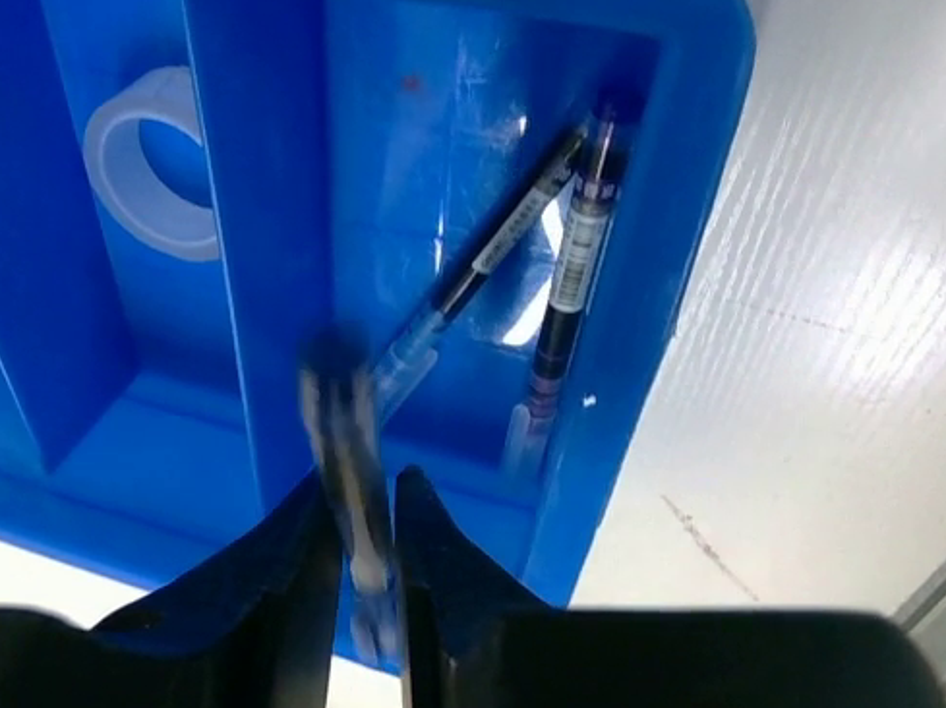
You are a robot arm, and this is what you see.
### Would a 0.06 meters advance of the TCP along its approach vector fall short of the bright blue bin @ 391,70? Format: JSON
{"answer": true}

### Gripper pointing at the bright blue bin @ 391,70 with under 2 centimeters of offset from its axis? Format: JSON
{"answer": false}

